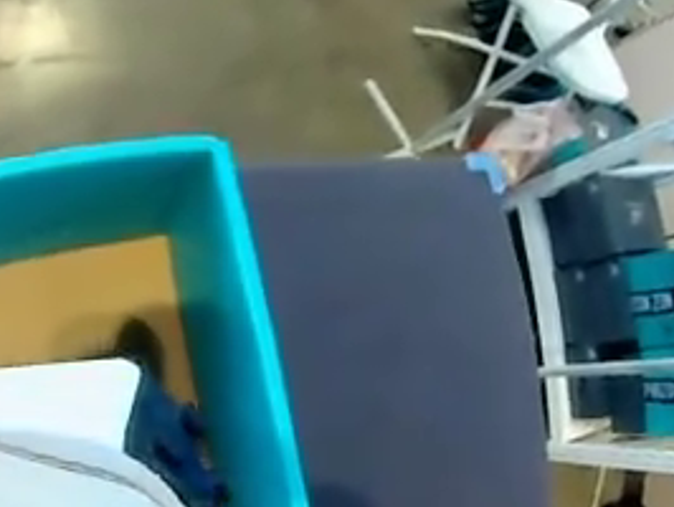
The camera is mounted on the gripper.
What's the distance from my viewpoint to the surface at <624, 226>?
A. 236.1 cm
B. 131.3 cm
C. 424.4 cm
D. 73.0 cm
B
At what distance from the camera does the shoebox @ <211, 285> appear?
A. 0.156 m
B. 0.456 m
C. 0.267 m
C
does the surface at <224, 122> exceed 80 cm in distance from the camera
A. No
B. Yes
B
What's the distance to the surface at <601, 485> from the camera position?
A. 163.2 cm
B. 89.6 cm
A
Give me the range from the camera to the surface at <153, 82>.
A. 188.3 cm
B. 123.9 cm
B
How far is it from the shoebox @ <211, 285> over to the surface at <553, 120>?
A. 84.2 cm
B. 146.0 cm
B
